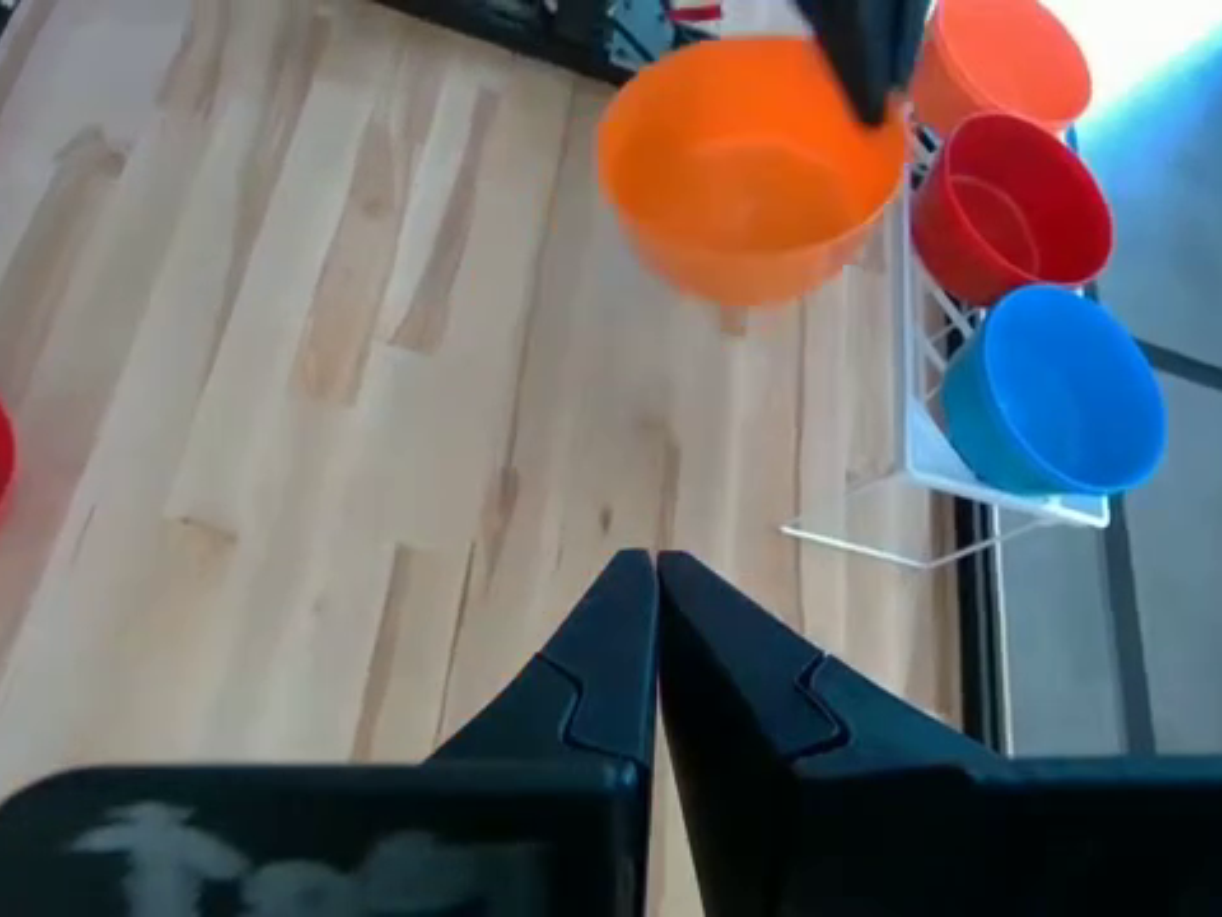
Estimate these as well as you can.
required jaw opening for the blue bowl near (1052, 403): 12 centimeters
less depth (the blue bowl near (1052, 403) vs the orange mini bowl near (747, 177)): The orange mini bowl
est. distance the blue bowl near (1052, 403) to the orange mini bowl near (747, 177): 25 centimeters
